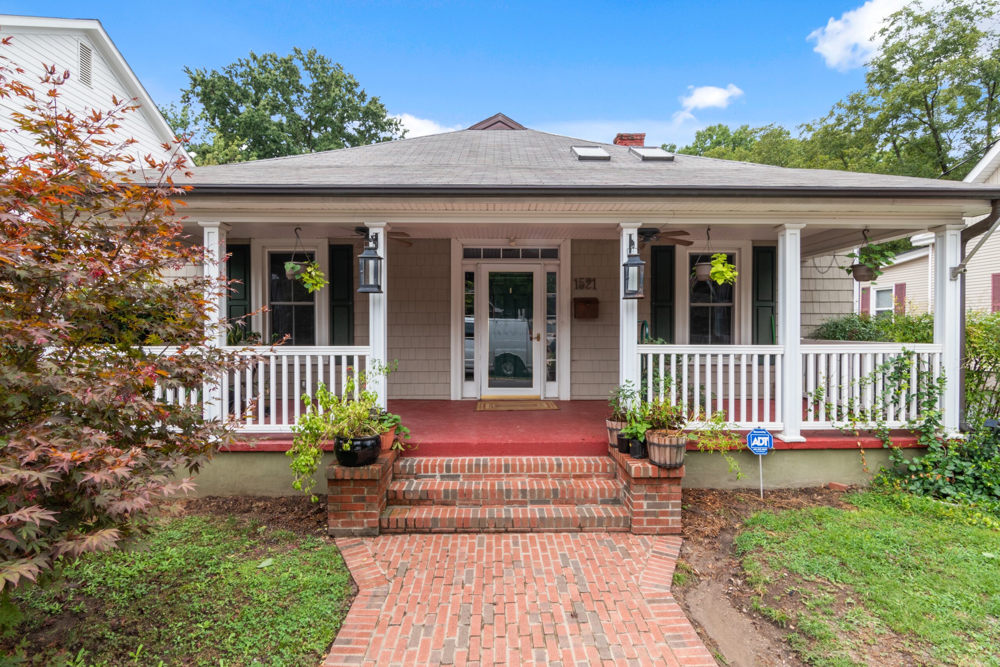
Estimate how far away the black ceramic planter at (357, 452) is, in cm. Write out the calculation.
Edge pixels: (334, 452), (380, 450)
Actual size: about 34.3 cm
Apparent size = sqrt((380 - 334)^2 + (452 - 450)^2) = 46 px
Focal length: about 450 px
Depth = focal length * actual size / apparent size = 450 * 34.3 / 46 = 335.5 cm
